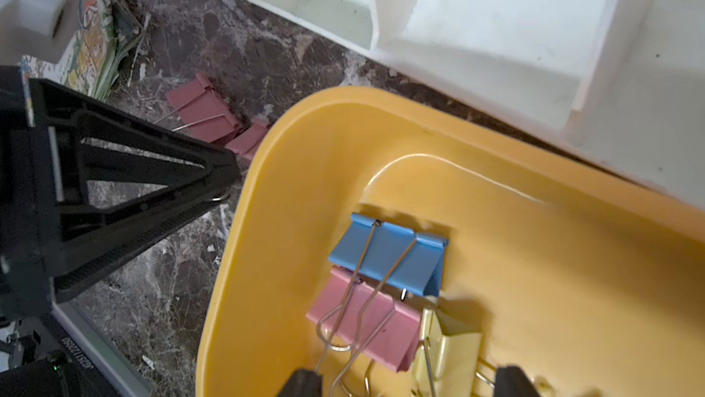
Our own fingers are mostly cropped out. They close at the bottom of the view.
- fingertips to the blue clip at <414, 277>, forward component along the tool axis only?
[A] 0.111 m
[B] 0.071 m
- [B]
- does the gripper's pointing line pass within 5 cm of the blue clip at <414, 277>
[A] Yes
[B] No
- [A]
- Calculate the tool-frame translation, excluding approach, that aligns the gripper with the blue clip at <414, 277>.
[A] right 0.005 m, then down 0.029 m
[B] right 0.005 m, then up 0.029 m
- [A]
